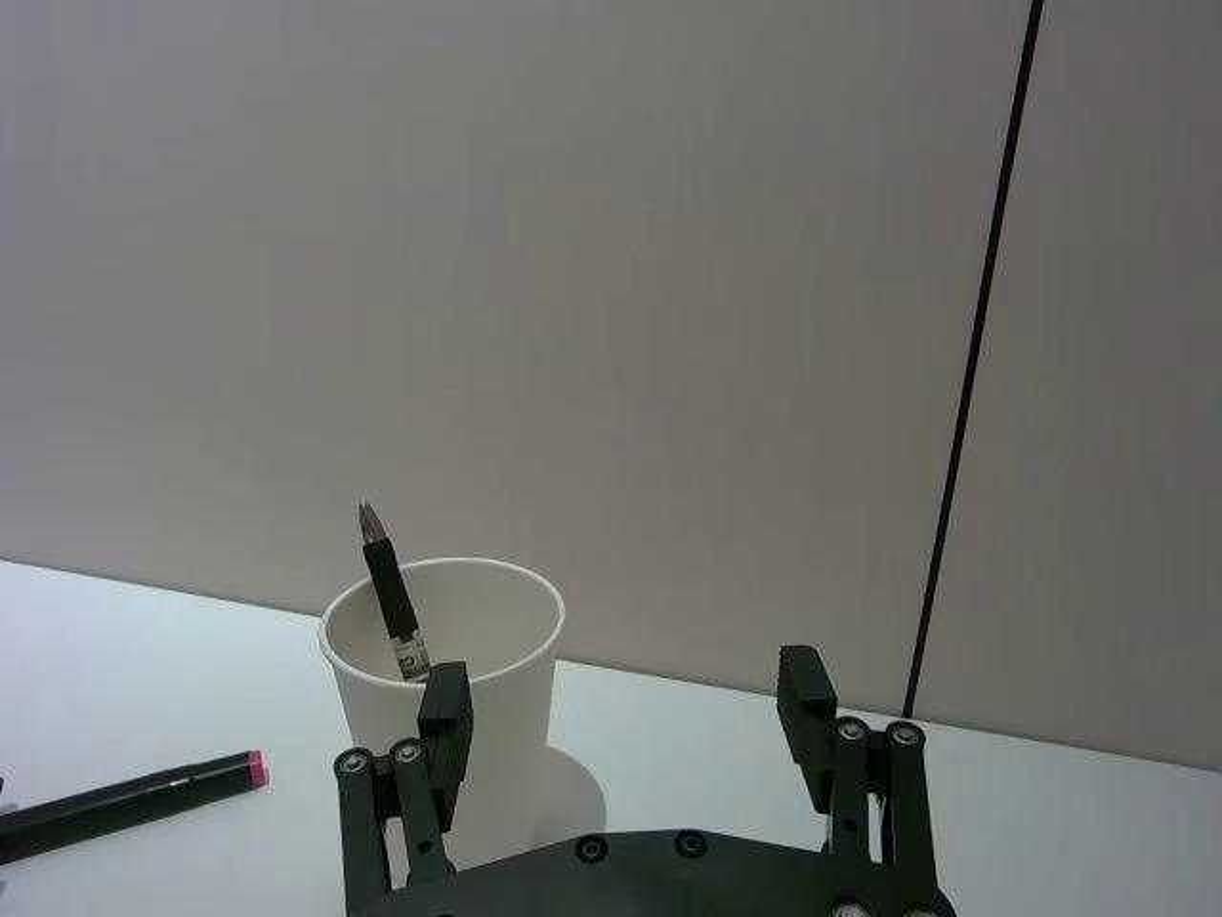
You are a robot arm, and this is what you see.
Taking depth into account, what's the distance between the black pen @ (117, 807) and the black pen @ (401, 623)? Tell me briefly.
The distance is about 14.6 cm.

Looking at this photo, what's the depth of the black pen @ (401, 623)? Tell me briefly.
The depth is 30.5 cm.

